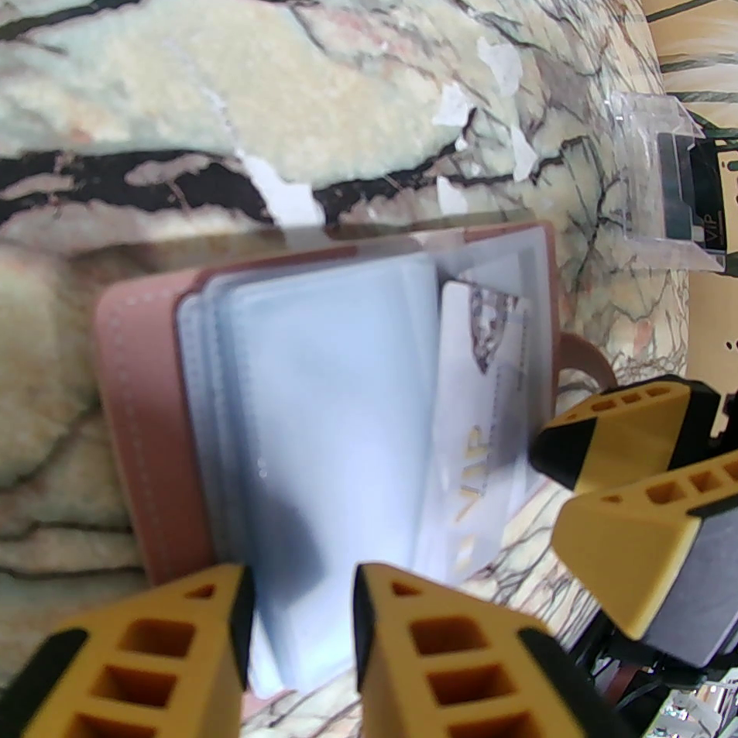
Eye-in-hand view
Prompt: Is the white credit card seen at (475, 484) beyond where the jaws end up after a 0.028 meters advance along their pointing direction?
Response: Yep.

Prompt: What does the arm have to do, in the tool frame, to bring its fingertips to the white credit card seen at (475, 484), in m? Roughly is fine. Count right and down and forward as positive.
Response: [+0.06, +0.02, +0.04]

